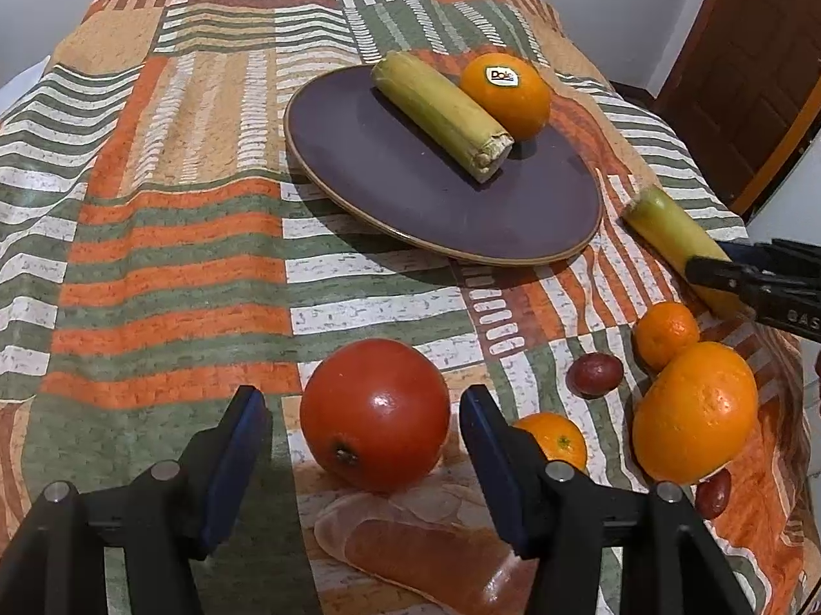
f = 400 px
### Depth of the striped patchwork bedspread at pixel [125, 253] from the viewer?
0.164 m.

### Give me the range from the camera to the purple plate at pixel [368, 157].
0.206 m.

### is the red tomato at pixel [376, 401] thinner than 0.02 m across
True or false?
False.

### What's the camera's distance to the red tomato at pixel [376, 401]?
0.103 m.

